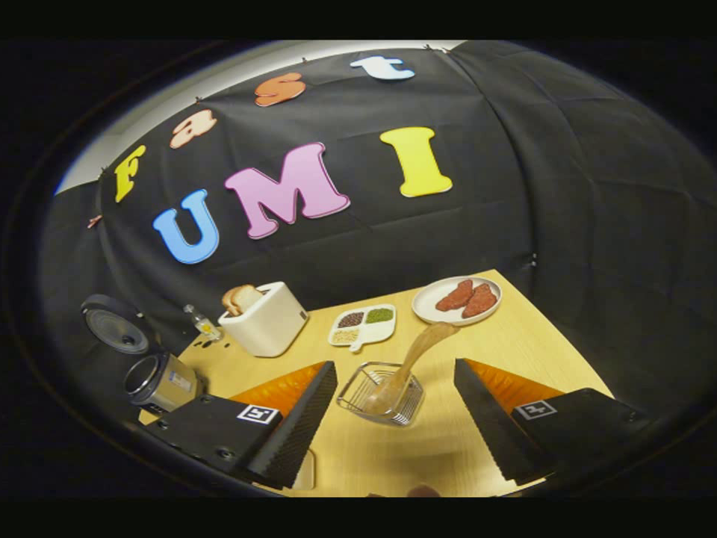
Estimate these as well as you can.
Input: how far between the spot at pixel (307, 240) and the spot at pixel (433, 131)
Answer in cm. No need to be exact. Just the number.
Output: 54
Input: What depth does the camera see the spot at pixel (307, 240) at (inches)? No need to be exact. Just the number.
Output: 27
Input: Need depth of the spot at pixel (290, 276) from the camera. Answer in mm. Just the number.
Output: 748
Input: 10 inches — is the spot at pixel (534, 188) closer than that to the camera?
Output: no
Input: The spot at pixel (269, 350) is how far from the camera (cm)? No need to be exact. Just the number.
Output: 49
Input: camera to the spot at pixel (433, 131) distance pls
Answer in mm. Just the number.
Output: 509
